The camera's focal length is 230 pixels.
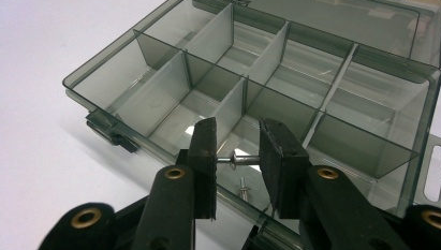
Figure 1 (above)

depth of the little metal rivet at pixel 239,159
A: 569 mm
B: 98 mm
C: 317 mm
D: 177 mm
B: 98 mm
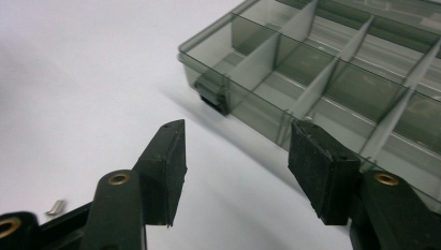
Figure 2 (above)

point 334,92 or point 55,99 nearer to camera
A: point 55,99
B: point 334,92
B: point 334,92
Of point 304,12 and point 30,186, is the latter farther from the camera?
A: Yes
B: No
B: No
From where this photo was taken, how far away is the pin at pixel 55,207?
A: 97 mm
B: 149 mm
B: 149 mm
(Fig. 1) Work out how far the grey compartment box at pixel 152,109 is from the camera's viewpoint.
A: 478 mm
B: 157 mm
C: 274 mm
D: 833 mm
B: 157 mm
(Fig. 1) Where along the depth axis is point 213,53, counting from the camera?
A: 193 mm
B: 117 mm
A: 193 mm
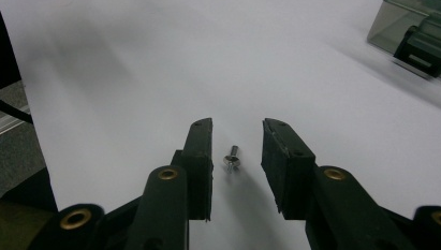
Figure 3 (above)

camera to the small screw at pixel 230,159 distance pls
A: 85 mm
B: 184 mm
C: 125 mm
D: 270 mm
C: 125 mm
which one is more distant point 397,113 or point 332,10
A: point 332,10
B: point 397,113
A: point 332,10
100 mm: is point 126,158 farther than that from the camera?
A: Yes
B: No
A: Yes
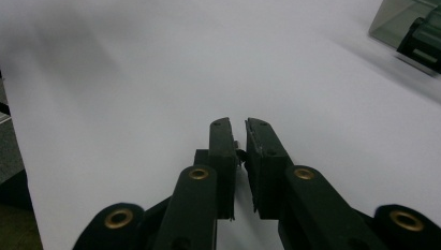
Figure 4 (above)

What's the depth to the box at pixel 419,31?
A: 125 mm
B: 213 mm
A: 125 mm
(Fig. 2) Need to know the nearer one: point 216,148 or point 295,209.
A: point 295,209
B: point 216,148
A: point 295,209
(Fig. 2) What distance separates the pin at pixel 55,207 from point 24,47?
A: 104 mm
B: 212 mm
B: 212 mm
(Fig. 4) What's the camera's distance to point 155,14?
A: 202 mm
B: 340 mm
A: 202 mm
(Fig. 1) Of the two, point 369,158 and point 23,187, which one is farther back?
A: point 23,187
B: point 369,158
A: point 23,187
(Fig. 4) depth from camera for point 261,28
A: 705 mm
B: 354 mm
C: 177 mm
C: 177 mm
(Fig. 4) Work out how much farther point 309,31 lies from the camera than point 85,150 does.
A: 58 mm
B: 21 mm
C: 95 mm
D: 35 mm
D: 35 mm
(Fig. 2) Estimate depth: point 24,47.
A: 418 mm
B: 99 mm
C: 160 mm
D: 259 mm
D: 259 mm
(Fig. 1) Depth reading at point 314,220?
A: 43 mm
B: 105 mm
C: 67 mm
C: 67 mm
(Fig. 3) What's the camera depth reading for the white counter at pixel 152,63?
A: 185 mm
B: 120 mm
A: 185 mm
